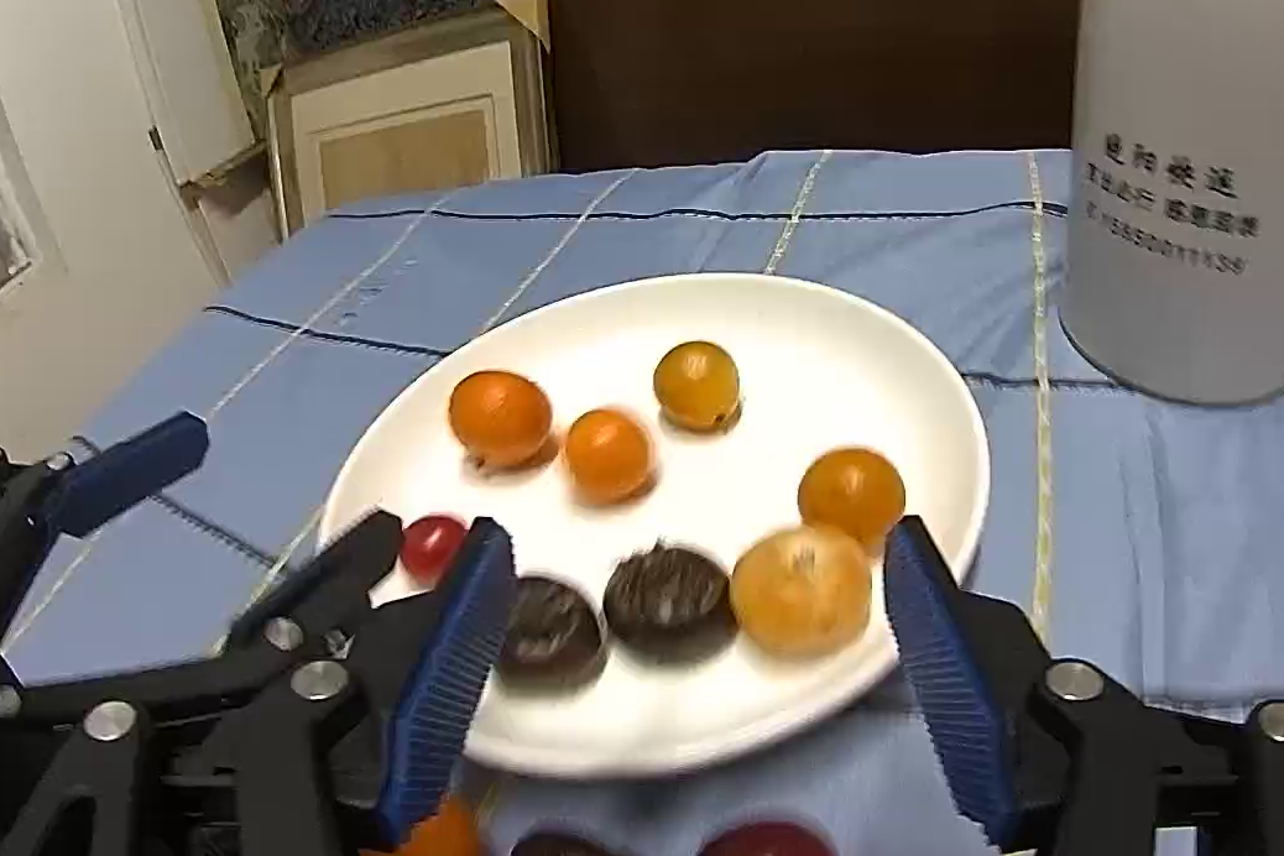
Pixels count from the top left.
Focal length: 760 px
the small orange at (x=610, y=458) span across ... 3.4 cm
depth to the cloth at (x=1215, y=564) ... 22.4 cm
